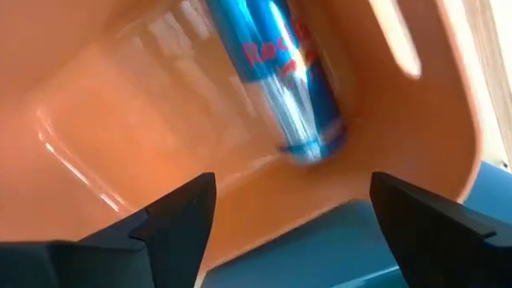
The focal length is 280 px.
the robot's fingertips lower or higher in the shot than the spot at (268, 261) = higher
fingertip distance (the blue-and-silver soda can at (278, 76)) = 79 millimeters
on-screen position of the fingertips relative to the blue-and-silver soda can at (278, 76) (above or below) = below
